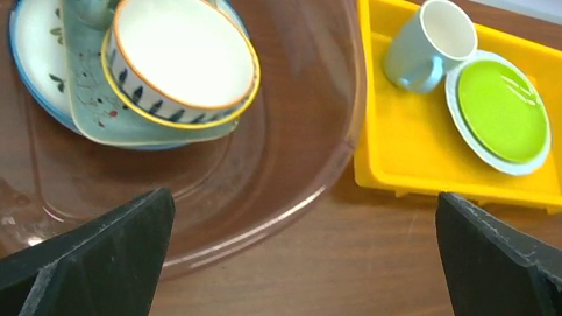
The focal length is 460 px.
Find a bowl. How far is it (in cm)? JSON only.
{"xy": [182, 63], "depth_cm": 33.5}
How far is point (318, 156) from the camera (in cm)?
35.3
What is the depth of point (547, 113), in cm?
70.0
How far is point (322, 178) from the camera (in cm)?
32.1
